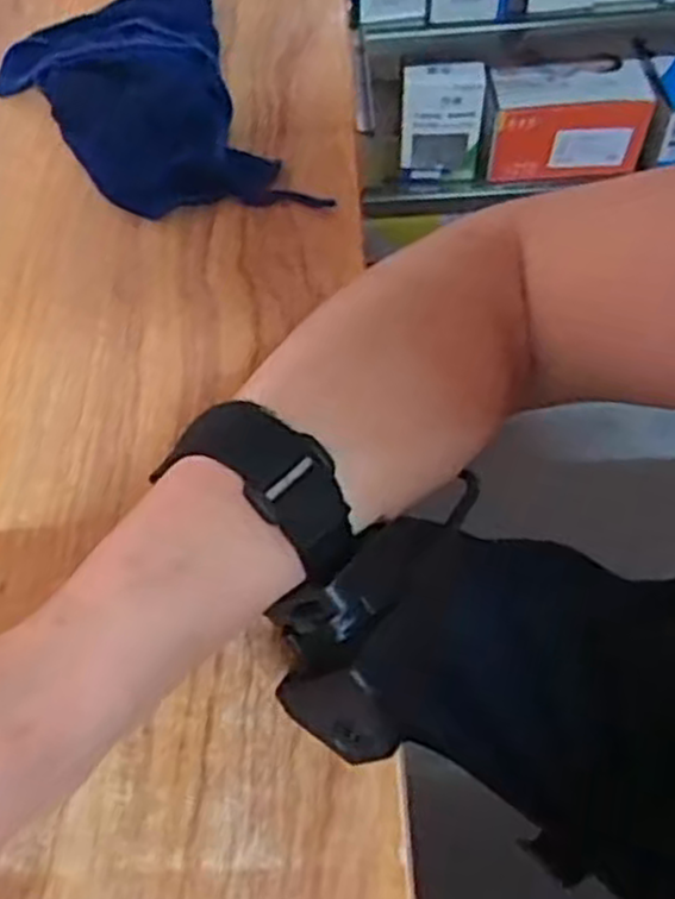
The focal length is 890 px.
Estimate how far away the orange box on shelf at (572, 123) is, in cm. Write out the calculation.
Endpoints: (490, 113), (655, 113)
Physical size ≈ 18.1 cm
Apparent size = 655 - 490 = 165 px
Distance = focal length * physical size / apparent size = 890 * 18.1 / 165 = 97.6 cm
